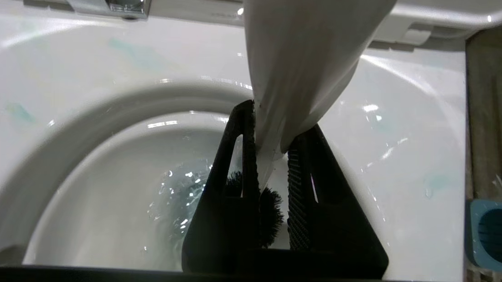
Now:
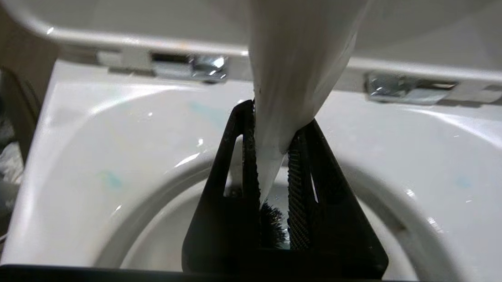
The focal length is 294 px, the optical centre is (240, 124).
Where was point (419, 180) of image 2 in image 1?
[341, 123]
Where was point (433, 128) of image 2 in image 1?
[361, 72]
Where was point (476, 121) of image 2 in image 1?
[406, 65]
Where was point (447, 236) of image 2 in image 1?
[362, 177]
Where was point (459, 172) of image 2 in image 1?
[383, 116]
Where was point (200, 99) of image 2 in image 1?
[120, 35]
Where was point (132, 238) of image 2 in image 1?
[55, 178]
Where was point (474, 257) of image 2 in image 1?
[386, 198]
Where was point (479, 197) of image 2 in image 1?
[400, 141]
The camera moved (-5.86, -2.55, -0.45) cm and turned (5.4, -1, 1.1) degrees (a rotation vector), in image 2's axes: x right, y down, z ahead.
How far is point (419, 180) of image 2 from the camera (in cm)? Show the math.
In image 1: (341, 123)
Lens distortion: small
Corrected for the turn = (341, 123) rotated by (-5.4, 1, -1.1) degrees = (347, 149)
Parallax in x = 347 − 419 = -72 px
Pixels from centre = 347 − 240 = 107 px
Depth = (focal length × move right − pixels from centre × move ahead) / parallax = (294 × (-5.86) − 107 × (-0.45)) / (-72) = (-1722.84 − (-48.15)) / (-72) = -1674.69 / (-72) = 23.3 cm
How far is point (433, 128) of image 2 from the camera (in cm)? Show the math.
In image 1: (361, 72)
Lens distortion: small
Corrected for the turn = (361, 72) rotated by (-5.4, 1, -1.1) degrees = (365, 98)
Parallax in x = 365 − 433 = -68 px
Pixels from centre = 365 − 240 = 125 px
Depth = (focal length × move right − pixels from centre × move ahead) / parallax = (294 × (-5.86) − 125 × (-0.45)) / (-68) = (-1722.84 − (-56.25)) / (-68) = -1666.59 / (-68) = 24.5 cm
